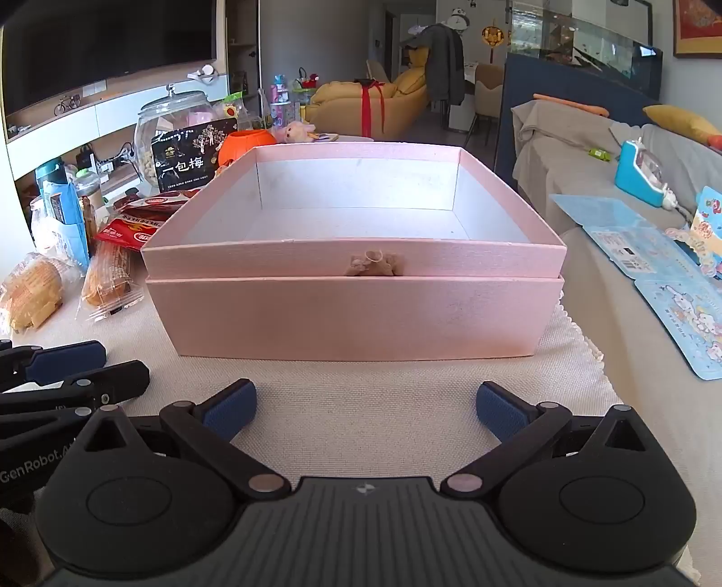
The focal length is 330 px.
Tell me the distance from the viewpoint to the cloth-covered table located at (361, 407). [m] Somewhere near 0.144 meters.
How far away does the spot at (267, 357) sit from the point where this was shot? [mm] I'd estimate 163 millimeters.
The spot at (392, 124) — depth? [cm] That's 175.6 centimeters.
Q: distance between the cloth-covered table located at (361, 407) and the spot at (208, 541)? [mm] My estimate is 109 millimeters.
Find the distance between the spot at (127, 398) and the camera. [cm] Somewhere near 13.1 centimeters.
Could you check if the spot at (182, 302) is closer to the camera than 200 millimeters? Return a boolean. True
